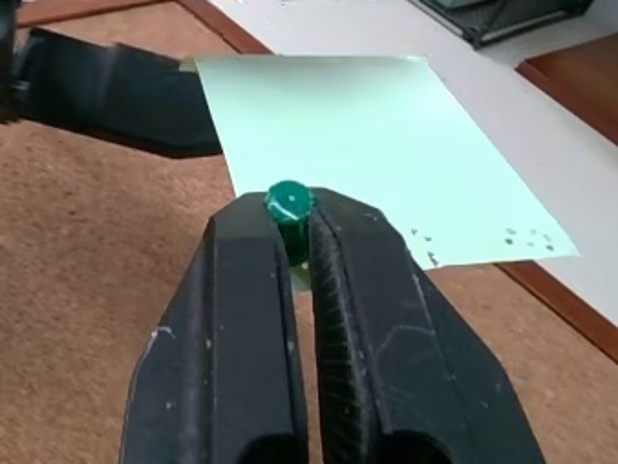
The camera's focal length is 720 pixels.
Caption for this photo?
Gripper at work over a corkboard

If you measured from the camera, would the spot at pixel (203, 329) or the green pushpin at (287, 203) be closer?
Between the spot at pixel (203, 329) and the green pushpin at (287, 203), the one more in the foreground is the spot at pixel (203, 329).

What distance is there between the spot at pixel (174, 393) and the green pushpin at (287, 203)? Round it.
The estimated distance from the green pushpin at (287, 203) to the spot at pixel (174, 393) is 0.04 m.

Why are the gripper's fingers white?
The gripper's fingers are actually black, not white.

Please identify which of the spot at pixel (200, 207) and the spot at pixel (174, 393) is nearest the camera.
For the spot at pixel (200, 207) versus the spot at pixel (174, 393), closer to the camera is the spot at pixel (174, 393).

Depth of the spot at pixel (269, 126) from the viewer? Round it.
From the lens, the spot at pixel (269, 126) is about 0.13 m away.

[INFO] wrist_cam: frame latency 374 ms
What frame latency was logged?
The logged frame latency was 374 ms.

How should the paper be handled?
Gently, without creasing or tearing it

